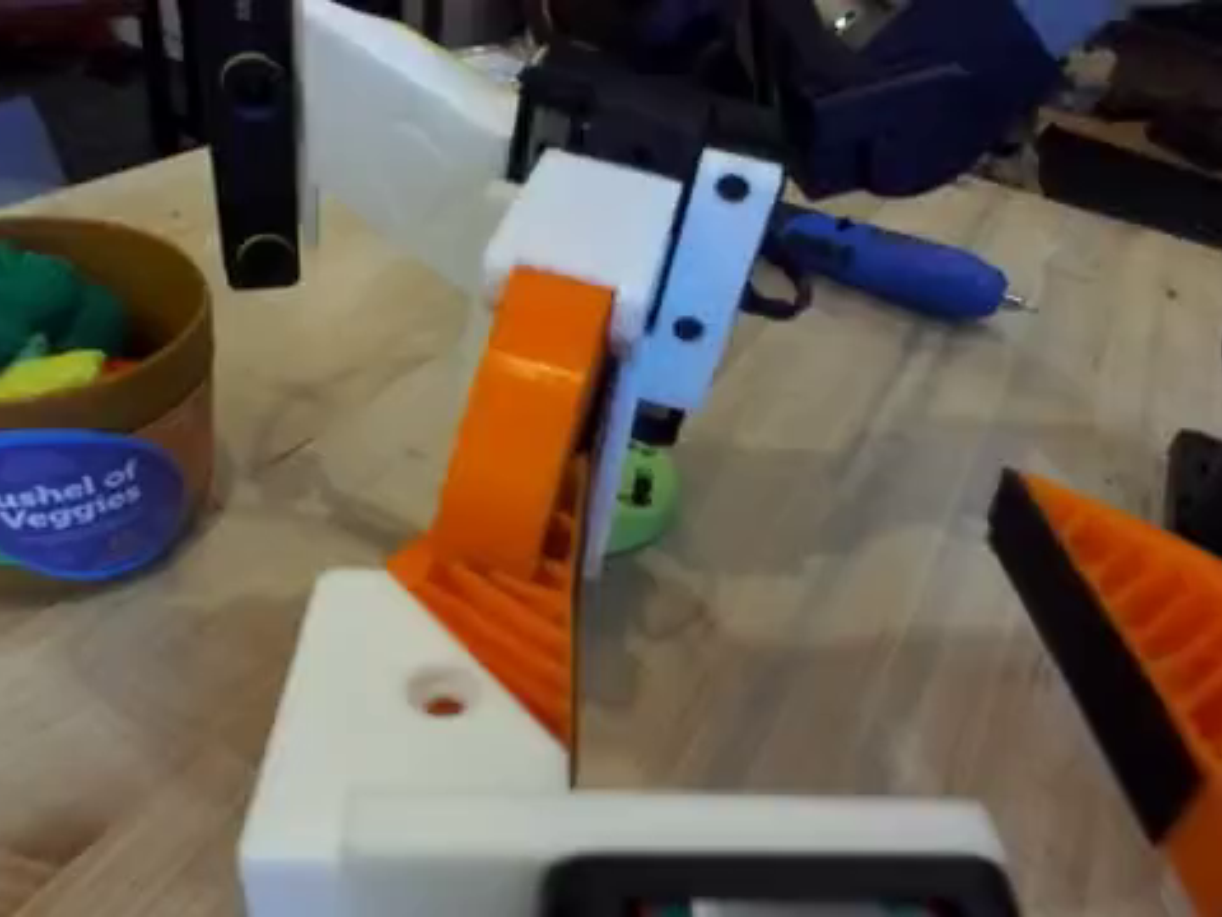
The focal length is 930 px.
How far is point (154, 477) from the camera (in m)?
0.338
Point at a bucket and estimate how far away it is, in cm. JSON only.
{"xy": [36, 492], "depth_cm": 30.9}
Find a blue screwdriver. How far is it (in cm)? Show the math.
Position in the image: (922, 276)
Endpoints: (888, 301), (906, 235)
Apparent size = sqrt((906 - 888)^2 + (301 - 235)^2) = 68 px
Actual size: about 4.6 cm
Depth = focal length * actual size / apparent size = 930 * 4.6 / 68 = 62.9 cm
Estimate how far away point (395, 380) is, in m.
0.497
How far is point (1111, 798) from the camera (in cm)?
34.4
